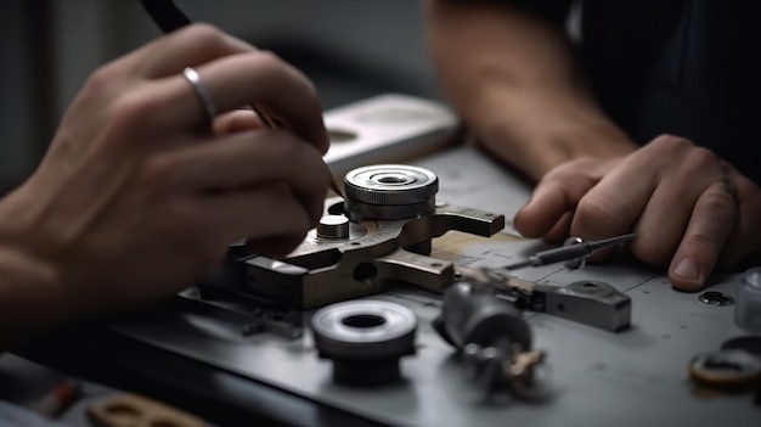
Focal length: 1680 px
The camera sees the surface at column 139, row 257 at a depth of sixty-two centimetres.
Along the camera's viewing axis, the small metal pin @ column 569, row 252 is sixty-seven centimetres out.
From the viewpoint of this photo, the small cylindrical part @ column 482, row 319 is fifty-nine centimetres away.
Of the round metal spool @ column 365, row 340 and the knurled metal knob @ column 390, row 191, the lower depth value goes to the round metal spool.
